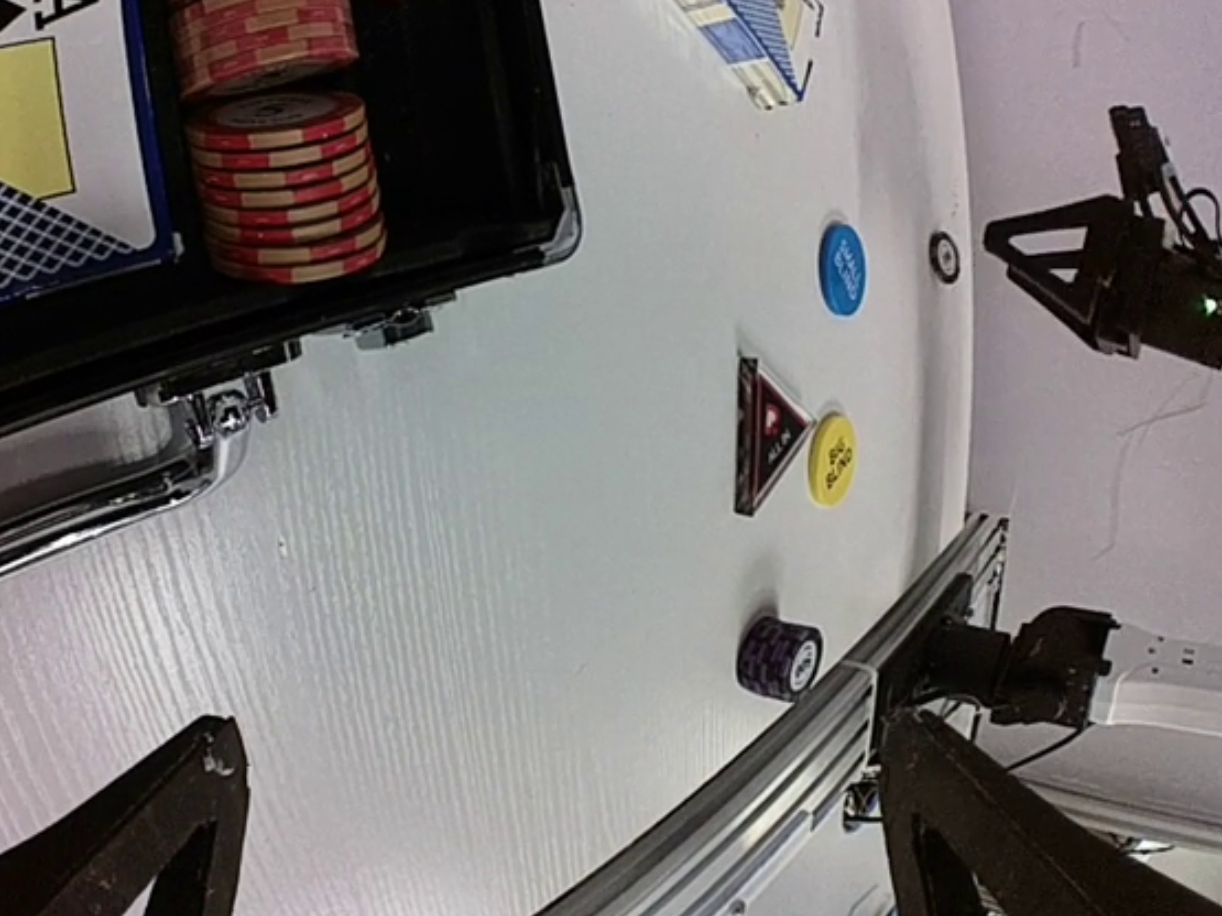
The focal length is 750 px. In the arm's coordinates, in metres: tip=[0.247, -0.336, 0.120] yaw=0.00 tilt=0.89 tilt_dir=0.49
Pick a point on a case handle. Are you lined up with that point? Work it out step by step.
Case handle: at (203, 452)
Going straight down, the gripper lands at: (229, 571)
Gap right in the image ≈ -0.012 m
Gap up in the image ≈ 0.035 m
Image right, in the arm's axes = (cos(yaw), sin(yaw)) = (cos(0.00), sin(0.00)) = (1.000, 0.000)
Image up, in the arm's axes = (-sin(yaw), cos(yaw)) = (0.000, 1.000)
Move = gap right × image right + gap up × image up = -0.012 × (1.000, 0.000) + 0.035 × (0.000, 1.000) = (-0.012, 0.035) m
Target = tip + move = (0.247, -0.336) + (-0.012, 0.035) = (0.235, -0.301) m
Length of the move = √((-0.012)² + 0.035²) = 0.037 m
Lined up (within 0.02 m)? 0.037 ≥ 0.02, so no
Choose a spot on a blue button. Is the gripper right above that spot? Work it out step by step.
Blue button: at (839, 258)
Going straight down, the gripper lands at: (229, 571)
Gap right in the image ≈ 0.315 m
Gap up in the image ≈ 0.100 m
Image right, in the arm's axes = (cos(yaw), sin(yaw)) = (cos(0.00), sin(0.00)) = (1.000, 0.000)
Image up, in the arm's axes = (-sin(yaw), cos(yaw)) = (0.000, 1.000)
Move = gap right × image right + gap up × image up = 0.315 × (1.000, 0.000) + 0.100 × (0.000, 1.000) = (0.315, 0.100) m
Target = tip + move = (0.247, -0.336) + (0.315, 0.100) = (0.562, -0.236) m
Length of the move = √(0.315² + 0.100²) = 0.330 m
Lined up (within 0.02 m)? 0.330 ≥ 0.02, so no
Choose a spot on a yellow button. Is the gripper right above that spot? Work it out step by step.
Yellow button: at (835, 441)
Going straight down, the gripper lands at: (229, 571)
Gap right in the image ≈ 0.316 m
Gap up in the image ≈ 0.001 m
Image right, in the arm's axes = (cos(yaw), sin(yaw)) = (cos(0.00), sin(0.00)) = (1.000, 0.000)
Image up, in the arm's axes = (-sin(yaw), cos(yaw)) = (0.000, 1.000)
Move = gap right × image right + gap up × image up = 0.316 × (1.000, 0.000) + 0.001 × (0.000, 1.000) = (0.316, 0.001) m
Target = tip + move = (0.247, -0.336) + (0.316, 0.001) = (0.563, -0.335) m
Length of the move = √(0.316² + 0.001²) = 0.316 m
Lined up (within 0.02 m)? 0.316 ≥ 0.02, so no
